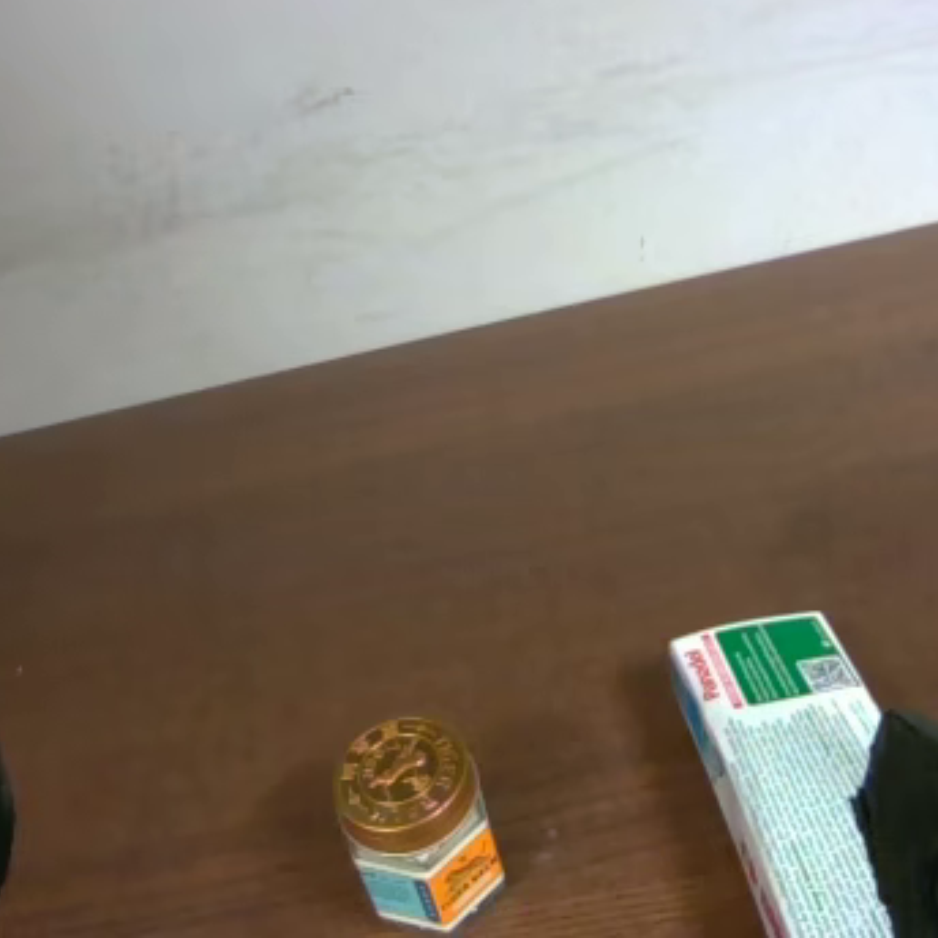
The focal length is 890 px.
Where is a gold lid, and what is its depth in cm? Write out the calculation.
Pixel: (407, 775)
Endpoints: (336, 785), (475, 785)
Apparent span = 475 - 336 = 139 px
Physical span ≈ 3.9 cm
Depth = focal length · physical span / apparent span = 890 · 3.9 / 139 = 25.0 cm
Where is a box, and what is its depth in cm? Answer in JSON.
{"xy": [778, 704], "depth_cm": 26.3}
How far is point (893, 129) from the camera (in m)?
0.583
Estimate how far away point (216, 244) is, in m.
0.599
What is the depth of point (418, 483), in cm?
47.1
